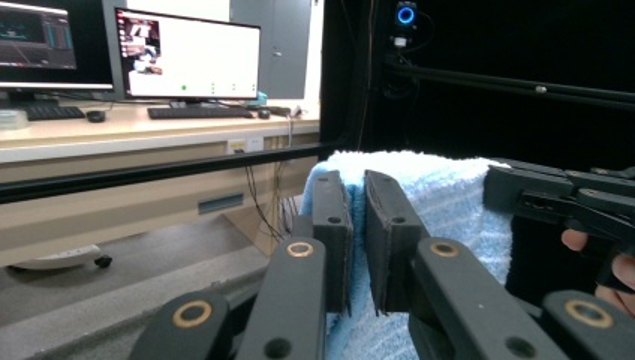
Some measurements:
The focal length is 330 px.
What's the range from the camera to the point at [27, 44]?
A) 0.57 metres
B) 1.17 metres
B
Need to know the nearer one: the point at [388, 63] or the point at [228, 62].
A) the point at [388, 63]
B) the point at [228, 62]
A
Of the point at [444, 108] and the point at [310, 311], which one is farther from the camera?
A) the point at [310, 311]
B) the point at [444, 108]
B
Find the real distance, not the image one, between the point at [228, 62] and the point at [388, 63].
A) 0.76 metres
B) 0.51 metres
A
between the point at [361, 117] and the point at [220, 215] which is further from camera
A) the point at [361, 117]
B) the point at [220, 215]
B
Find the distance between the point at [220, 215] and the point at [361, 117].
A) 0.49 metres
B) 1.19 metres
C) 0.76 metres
B
